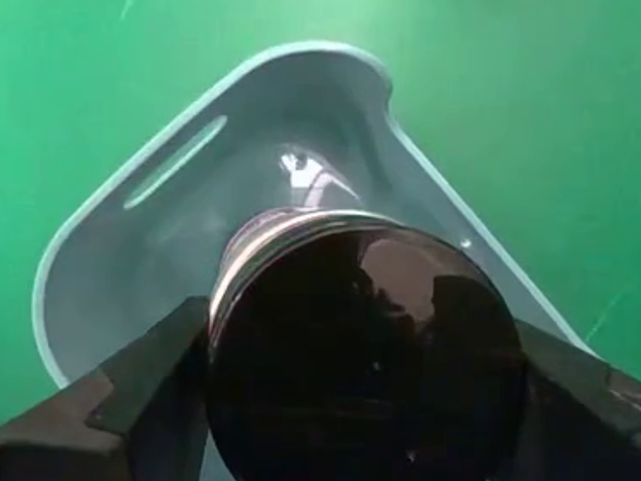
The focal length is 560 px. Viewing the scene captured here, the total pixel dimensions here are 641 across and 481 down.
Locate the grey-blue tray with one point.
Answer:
[183, 167]

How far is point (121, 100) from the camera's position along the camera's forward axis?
0.580 ft

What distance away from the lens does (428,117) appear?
0.193 metres

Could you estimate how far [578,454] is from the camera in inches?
2.70

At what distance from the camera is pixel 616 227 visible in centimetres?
20.8

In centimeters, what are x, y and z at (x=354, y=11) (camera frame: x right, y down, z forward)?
(1.1, -7.7, 18.6)

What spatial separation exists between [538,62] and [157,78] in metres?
0.132

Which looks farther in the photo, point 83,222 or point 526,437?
point 83,222

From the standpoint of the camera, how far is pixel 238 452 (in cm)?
7.7

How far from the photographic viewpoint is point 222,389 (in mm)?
77

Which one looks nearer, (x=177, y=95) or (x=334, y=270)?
(x=334, y=270)

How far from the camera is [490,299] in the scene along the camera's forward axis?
0.263 feet

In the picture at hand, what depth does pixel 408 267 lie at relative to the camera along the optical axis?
0.078 meters

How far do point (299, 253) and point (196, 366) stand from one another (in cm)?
2.4

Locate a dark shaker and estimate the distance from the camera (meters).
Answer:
[366,359], 0.078 meters

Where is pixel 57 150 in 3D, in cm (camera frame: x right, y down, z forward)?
(-8.6, -2.9, 17.5)

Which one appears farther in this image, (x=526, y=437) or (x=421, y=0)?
(x=421, y=0)

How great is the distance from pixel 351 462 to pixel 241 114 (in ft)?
0.329

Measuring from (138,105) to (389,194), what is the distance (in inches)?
3.40
